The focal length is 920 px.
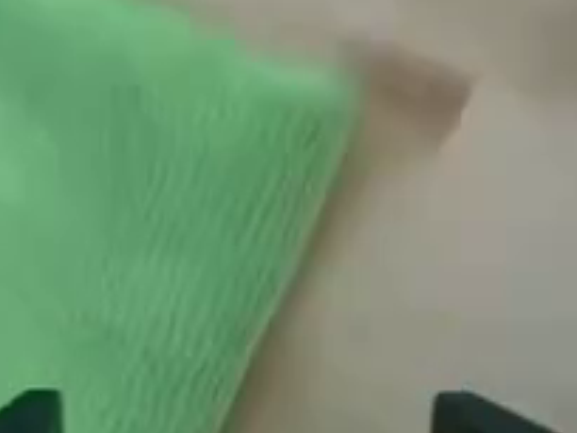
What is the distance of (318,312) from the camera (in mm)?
141

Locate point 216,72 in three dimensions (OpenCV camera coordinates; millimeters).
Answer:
(-12, -23, 148)

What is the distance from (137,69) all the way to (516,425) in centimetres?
8.8

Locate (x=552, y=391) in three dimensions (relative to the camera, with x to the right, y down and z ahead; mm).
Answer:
(35, 23, 125)

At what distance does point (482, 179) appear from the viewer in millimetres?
134

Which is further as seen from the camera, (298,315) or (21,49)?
(21,49)

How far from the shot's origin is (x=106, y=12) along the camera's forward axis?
0.158 m

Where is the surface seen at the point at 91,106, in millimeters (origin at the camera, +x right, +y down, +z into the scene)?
(-34, -19, 156)

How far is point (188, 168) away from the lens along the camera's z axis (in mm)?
147

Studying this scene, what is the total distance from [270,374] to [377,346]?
0.018 meters

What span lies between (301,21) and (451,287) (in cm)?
4.9

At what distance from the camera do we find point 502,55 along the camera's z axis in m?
0.136

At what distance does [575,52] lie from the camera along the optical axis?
5.19 inches

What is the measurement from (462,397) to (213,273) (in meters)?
0.053

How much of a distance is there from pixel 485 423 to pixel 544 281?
39mm

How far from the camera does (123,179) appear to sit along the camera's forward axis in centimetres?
15.2

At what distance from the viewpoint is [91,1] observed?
0.161 metres

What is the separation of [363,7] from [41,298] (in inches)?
2.86

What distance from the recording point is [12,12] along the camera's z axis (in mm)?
165
